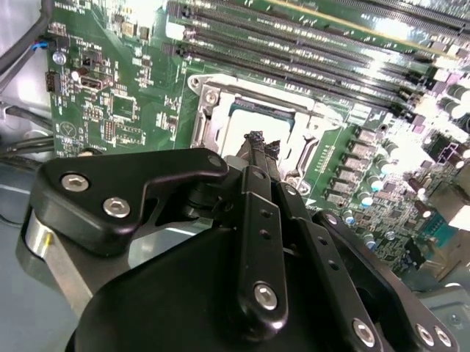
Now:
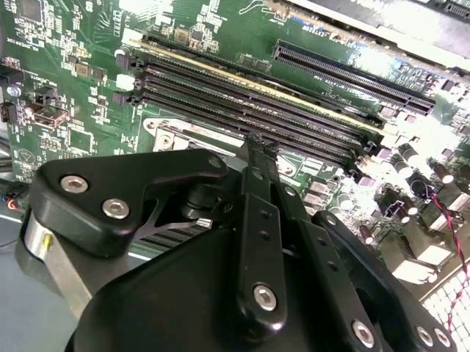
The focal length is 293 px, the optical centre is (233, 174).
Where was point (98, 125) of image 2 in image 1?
[141, 88]
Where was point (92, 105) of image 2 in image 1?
[136, 67]
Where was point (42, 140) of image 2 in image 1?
[84, 110]
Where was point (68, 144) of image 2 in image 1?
[110, 112]
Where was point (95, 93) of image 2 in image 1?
[140, 53]
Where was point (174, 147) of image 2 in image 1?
[220, 103]
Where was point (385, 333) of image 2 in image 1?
on the gripper
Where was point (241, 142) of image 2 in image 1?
[287, 94]
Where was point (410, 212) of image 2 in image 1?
[464, 155]
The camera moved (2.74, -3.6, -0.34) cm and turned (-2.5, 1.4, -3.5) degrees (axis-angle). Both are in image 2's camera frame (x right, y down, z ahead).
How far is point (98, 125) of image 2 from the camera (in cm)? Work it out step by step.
Same point in image 1: (141, 88)
Lens distortion: small
With the camera's turn undone = (141, 88) rotated by (2.5, -1.4, 3.5) degrees = (138, 67)
Shift in y = 67 - 125 = -58 px
Pixels from centre = 67 - 174 = -107 px
Depth = (focal length · move down - pixels from centre · move ahead) / shift = (293 · (-3.6) - (-107) · (-0.34)) / (-58) = (-1054.8 - 36.38) / (-58) = -1091.18 / (-58) = 18.8 cm
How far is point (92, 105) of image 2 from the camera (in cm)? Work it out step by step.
Same point in image 1: (136, 67)
Lens distortion: small
With the camera's turn undone = (136, 67) rotated by (2.5, -1.4, 3.5) degrees = (134, 45)
Shift in y = 45 - 105 = -60 px
Pixels from centre = 45 - 174 = -129 px
Depth = (focal length · move down - pixels from centre · move ahead) / shift = (293 · (-3.6) - (-129) · (-0.34)) / (-60) = (-1054.8 - 43.86) / (-60) = -1098.66 / (-60) = 18.3 cm
